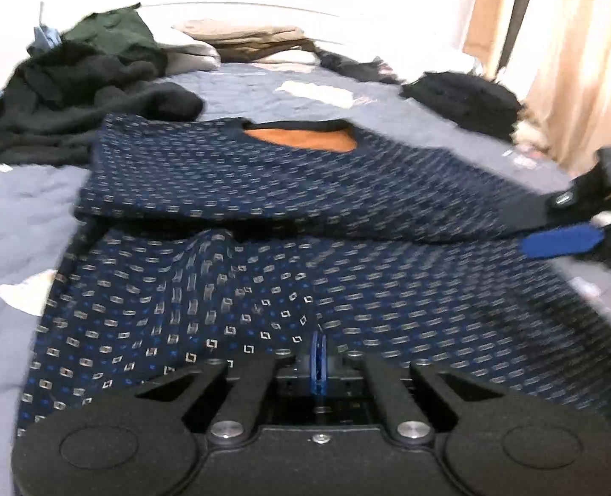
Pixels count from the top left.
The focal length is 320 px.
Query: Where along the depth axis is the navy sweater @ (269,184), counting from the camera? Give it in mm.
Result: roughly 258mm
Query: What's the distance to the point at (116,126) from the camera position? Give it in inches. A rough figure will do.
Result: roughly 11in
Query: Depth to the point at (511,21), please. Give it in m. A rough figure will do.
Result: roughly 1.26m
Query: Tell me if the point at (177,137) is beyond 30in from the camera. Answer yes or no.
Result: no
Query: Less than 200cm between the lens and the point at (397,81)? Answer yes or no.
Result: yes
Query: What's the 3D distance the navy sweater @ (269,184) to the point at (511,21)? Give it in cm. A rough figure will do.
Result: roughly 211cm
